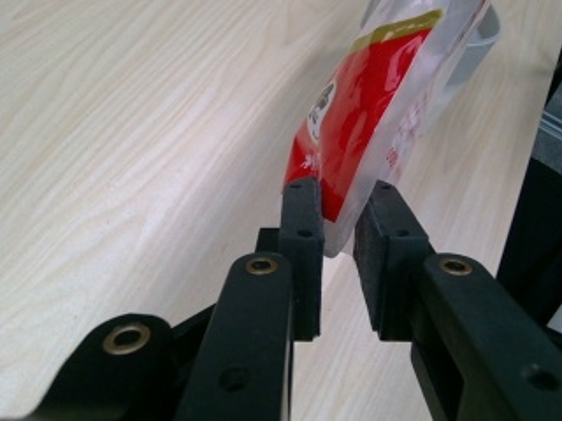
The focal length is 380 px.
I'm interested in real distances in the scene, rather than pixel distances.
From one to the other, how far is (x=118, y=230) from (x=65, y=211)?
0.036 metres

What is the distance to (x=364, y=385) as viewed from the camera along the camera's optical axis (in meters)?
0.231

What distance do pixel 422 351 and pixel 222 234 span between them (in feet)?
0.662

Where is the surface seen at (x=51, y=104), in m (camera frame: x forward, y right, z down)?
(0.293, -0.167, -0.078)

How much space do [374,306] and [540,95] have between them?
0.392 meters

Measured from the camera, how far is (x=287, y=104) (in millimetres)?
318

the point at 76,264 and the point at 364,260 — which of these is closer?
the point at 364,260

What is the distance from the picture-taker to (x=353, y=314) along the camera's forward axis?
249mm

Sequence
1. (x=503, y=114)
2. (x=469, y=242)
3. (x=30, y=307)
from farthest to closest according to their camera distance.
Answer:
(x=503, y=114), (x=469, y=242), (x=30, y=307)

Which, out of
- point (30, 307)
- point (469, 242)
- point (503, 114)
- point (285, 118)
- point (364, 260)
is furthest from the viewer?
point (503, 114)

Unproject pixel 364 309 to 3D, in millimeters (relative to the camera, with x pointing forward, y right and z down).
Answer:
(251, 56, 66)

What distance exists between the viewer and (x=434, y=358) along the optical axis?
0.231 ft

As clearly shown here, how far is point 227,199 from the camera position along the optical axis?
0.902ft

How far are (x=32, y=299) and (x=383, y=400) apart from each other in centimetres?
21.8

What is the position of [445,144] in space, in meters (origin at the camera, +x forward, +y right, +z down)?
(0.320, 0.142, -0.057)

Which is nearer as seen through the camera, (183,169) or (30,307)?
(30,307)

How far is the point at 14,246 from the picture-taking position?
246 millimetres

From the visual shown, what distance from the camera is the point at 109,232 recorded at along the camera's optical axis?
0.256 m

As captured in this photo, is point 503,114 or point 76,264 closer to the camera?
point 76,264

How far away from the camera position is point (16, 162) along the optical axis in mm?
270

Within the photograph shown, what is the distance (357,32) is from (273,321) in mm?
368

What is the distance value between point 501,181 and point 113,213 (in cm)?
30.3

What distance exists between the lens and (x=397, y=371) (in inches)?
9.30
